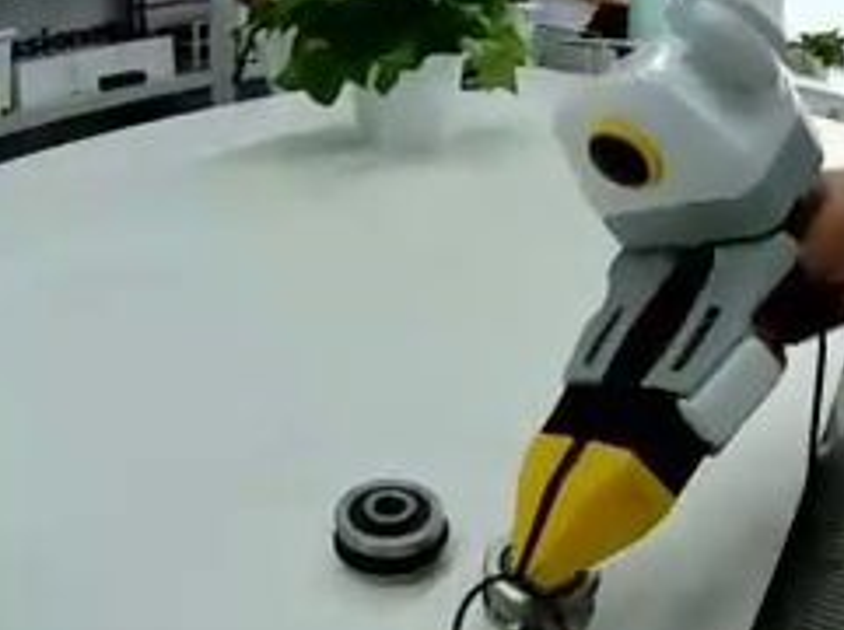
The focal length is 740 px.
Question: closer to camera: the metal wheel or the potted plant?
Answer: metal wheel

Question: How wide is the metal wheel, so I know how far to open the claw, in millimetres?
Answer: 43

